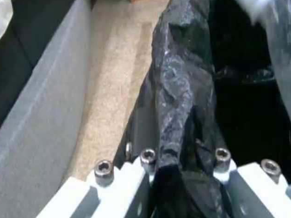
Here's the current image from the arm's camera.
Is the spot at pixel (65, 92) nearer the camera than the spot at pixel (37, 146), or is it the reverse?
the spot at pixel (37, 146)
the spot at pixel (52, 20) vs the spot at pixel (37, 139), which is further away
the spot at pixel (52, 20)
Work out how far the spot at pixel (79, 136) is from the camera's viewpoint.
around 0.629m
